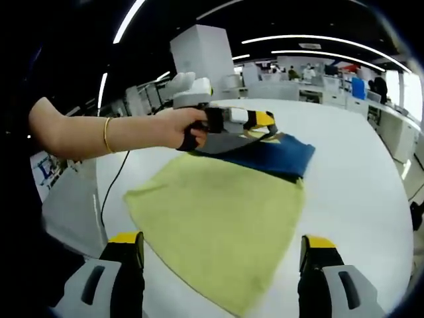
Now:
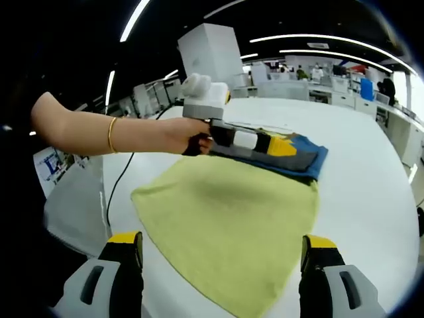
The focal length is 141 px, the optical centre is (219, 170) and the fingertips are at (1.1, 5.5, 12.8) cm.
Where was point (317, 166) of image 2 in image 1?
[303, 164]
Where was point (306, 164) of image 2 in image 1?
[292, 162]
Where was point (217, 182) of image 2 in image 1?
[206, 182]
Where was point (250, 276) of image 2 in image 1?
[238, 272]
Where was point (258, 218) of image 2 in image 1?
[245, 215]
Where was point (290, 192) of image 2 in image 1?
[276, 190]
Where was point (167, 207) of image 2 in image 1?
[159, 207]
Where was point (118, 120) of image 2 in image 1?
[112, 120]
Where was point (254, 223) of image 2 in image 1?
[242, 221]
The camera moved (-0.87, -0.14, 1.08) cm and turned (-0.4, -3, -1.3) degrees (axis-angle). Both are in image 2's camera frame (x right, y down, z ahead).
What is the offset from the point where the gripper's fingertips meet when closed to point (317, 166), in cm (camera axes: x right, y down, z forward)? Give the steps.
Same point in image 1: (303, 164)
Lens distortion: too large to triangulate
Estimated depth: about 23.5 cm
Right of the camera: about 19.8 cm
Down from the camera: about -0.8 cm
From the fingertips = (right, down, depth) - fingertips = (19.8, -0.8, 23.5) - (1.1, 5.5, 12.8) = (18.7, -6.3, 10.7) cm
Between the fingers? no
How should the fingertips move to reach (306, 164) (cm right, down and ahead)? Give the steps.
Same point in image 1: (292, 162)
Lens distortion: too large to triangulate
Estimated depth: about 24.8 cm
Right of the camera: about 17.8 cm
Down from the camera: about -1.2 cm
From the fingertips = (right, down, depth) - fingertips = (17.8, -1.2, 24.8) - (1.1, 5.5, 12.8) = (16.7, -6.7, 12.0) cm
Between the fingers? no
